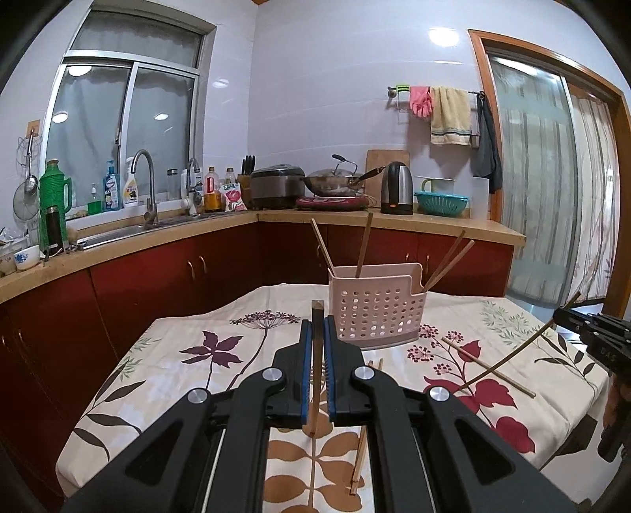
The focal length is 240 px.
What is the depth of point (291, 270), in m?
1.111
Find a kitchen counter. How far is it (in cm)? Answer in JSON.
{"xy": [179, 230], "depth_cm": 72.7}
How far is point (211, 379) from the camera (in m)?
0.343
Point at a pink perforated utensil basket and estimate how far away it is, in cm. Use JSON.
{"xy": [377, 306], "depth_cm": 41.0}
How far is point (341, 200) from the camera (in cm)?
105.5
